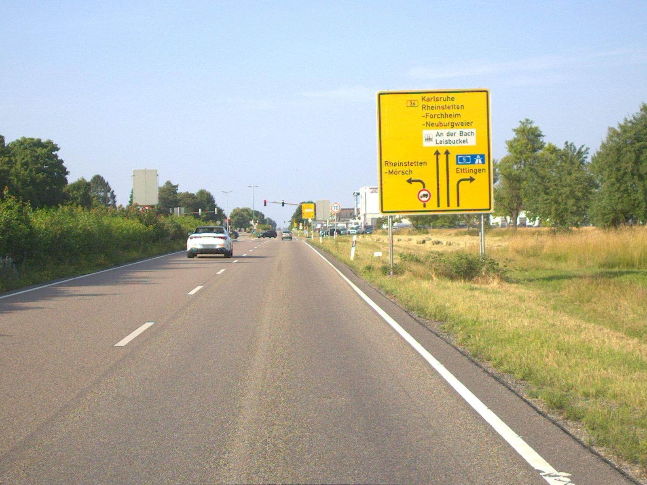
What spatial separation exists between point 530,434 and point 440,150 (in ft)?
88.4

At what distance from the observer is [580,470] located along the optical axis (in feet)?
27.8

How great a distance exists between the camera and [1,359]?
15019 mm

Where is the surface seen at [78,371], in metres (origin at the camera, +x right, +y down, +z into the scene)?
(-2.47, 1.29, 13.90)

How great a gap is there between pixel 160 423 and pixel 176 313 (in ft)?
39.0

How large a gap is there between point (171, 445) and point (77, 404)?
88.3 inches

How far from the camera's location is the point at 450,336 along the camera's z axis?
19094mm

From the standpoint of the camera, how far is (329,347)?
54.1 ft

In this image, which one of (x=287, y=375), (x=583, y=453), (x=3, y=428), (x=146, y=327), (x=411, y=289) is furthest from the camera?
(x=411, y=289)

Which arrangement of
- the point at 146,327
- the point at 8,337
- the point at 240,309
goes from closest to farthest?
the point at 8,337 → the point at 146,327 → the point at 240,309

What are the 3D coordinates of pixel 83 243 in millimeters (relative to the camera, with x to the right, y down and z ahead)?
(-7038, 23, 40601)

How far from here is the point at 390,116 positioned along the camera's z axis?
120ft

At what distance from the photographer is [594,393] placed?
12.8 metres

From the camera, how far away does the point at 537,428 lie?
33.9ft

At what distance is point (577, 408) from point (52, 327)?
32.2 feet

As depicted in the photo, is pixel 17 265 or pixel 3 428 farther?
pixel 17 265

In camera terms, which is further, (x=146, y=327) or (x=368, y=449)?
(x=146, y=327)

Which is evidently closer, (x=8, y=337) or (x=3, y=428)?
(x=3, y=428)

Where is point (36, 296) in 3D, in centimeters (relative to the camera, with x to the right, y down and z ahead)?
(-565, 106, 2715)

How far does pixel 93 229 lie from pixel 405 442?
3217cm

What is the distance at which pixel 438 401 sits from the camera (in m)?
11.8

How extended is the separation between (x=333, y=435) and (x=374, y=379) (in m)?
3.66

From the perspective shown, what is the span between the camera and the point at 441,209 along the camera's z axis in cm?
3656
